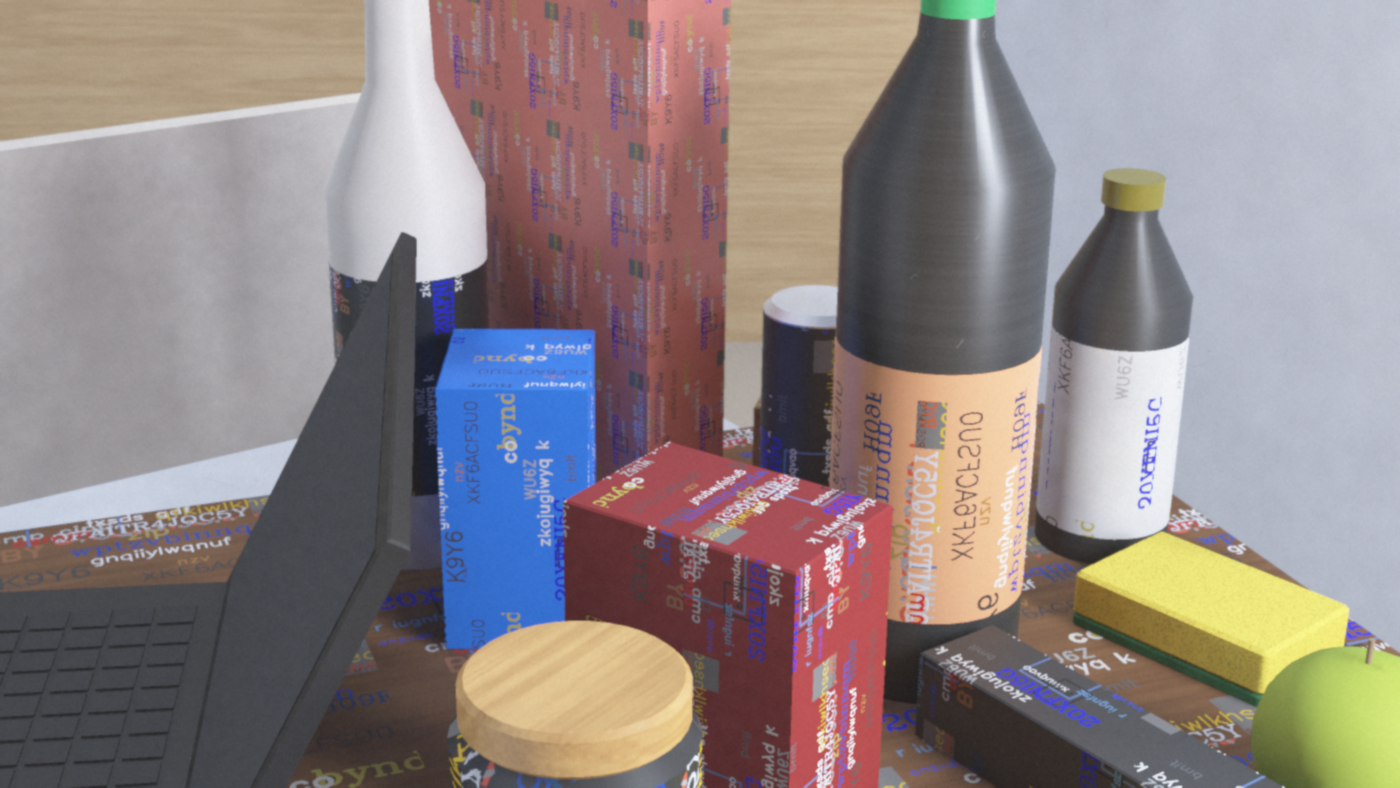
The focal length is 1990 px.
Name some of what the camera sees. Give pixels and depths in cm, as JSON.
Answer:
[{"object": "sponge", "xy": [1205, 614], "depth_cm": 89.2}, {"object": "bottle", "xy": [1114, 379], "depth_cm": 96.1}]

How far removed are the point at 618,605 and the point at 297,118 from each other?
2.050 feet

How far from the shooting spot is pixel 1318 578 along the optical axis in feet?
4.014

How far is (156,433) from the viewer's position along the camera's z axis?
123.6cm

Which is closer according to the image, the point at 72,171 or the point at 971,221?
the point at 971,221

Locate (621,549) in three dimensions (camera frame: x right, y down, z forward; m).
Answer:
(-0.027, 0.053, 0.682)

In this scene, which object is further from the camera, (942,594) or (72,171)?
(72,171)

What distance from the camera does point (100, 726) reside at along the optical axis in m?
0.822

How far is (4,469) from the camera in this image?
3.894 feet

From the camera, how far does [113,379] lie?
120.9cm

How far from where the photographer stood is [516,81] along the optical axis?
957 mm

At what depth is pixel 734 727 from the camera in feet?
2.223

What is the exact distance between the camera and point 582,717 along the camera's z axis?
56.7 cm

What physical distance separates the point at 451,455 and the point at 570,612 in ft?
0.615

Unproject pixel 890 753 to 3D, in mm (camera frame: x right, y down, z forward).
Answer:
(80, 151, 834)

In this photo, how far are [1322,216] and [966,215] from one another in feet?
1.504

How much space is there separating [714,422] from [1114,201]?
222mm
